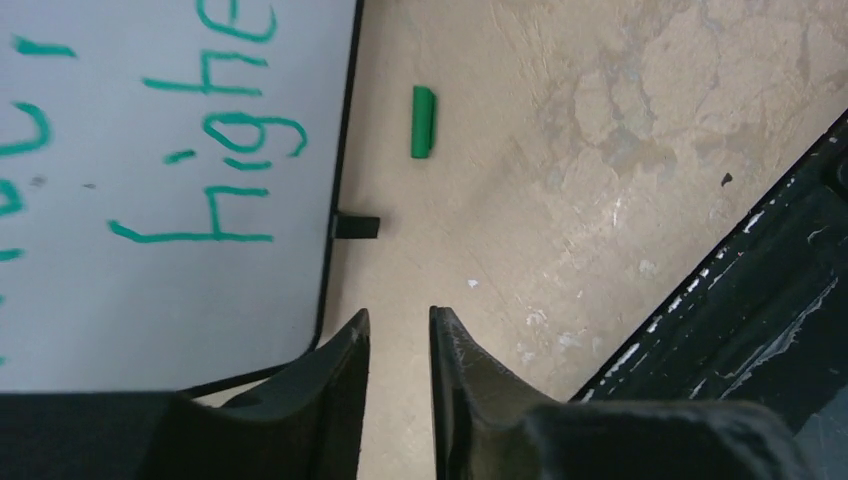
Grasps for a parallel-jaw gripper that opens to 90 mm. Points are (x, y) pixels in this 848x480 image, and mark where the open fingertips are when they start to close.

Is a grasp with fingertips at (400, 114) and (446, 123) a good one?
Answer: Yes

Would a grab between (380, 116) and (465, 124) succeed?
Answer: Yes

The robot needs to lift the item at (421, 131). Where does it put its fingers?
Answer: [[394, 123], [450, 126]]

